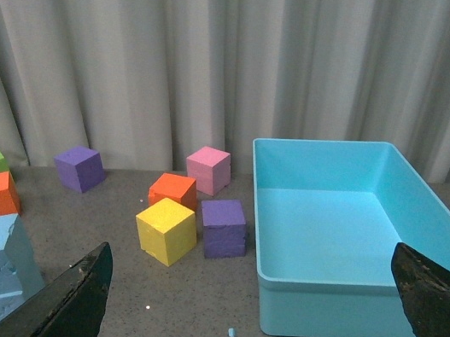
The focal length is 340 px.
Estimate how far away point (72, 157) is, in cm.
63.7
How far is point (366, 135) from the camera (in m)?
0.704
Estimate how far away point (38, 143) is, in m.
0.705
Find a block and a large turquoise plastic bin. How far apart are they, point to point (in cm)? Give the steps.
Block: pixel (166, 226), depth ≈ 44.9 cm
Large turquoise plastic bin: pixel (337, 203), depth ≈ 59.8 cm
Gap across the image ≈ 27.9 cm
Depth gap = 59.8 - 44.9 = 14.9 cm
Straight-line distance = √(gap across the image² + depth gap²) = √(27.9² + 14.9²) = 31.6 cm
